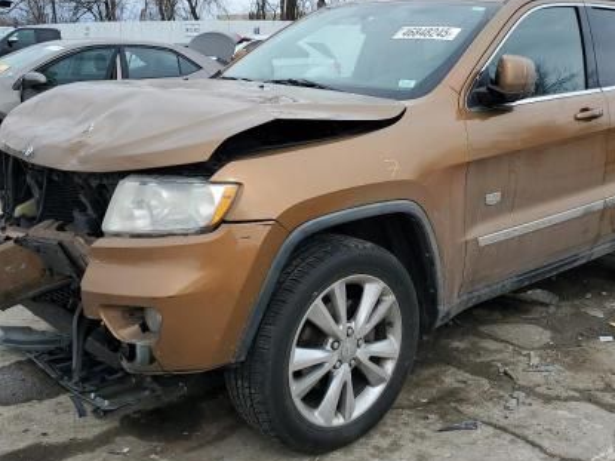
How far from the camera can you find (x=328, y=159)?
2876 mm

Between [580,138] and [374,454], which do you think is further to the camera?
[580,138]

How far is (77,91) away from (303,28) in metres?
1.48

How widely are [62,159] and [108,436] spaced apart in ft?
3.80

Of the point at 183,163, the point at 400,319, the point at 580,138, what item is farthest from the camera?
the point at 580,138

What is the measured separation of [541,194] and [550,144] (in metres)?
0.25

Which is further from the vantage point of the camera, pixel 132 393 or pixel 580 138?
pixel 580 138

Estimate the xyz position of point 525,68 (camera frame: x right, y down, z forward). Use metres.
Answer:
(0.91, -0.68, 3.23)

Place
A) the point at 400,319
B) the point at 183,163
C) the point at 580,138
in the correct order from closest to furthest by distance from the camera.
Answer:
the point at 183,163 < the point at 400,319 < the point at 580,138

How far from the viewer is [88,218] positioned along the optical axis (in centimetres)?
301

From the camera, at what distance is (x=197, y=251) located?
261cm

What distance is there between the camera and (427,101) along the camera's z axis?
3.26 meters

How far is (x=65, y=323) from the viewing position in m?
3.20

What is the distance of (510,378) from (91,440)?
1.94 meters

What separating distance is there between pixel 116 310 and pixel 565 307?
3.07 m

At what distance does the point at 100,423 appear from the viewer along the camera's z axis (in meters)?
3.38

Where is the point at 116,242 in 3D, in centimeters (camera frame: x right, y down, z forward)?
(-65, 4, 270)

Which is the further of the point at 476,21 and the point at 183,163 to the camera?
the point at 476,21

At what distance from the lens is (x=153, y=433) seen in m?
3.29

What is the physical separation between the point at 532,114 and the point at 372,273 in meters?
1.24

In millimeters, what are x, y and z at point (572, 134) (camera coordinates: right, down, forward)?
(1322, -480, 3842)

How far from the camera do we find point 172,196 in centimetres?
267

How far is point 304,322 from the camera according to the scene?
114 inches
